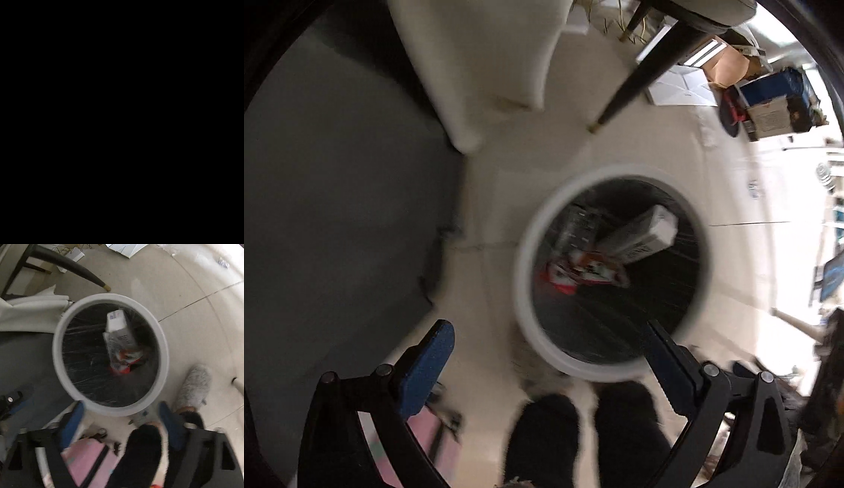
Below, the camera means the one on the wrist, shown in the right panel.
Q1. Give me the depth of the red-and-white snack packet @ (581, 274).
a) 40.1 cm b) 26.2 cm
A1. a

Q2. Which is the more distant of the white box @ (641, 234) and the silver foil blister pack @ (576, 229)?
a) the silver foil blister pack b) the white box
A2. a

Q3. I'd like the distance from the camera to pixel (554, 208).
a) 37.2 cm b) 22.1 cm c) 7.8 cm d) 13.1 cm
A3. b

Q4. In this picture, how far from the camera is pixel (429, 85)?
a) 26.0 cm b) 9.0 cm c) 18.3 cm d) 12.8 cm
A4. c

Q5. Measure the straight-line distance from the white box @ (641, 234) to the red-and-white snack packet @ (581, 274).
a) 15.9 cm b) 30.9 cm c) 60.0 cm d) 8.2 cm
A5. a

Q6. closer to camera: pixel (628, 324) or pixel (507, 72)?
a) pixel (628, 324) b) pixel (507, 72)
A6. b

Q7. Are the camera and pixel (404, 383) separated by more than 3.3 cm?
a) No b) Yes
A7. b

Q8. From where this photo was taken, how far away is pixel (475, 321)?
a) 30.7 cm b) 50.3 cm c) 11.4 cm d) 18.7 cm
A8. b

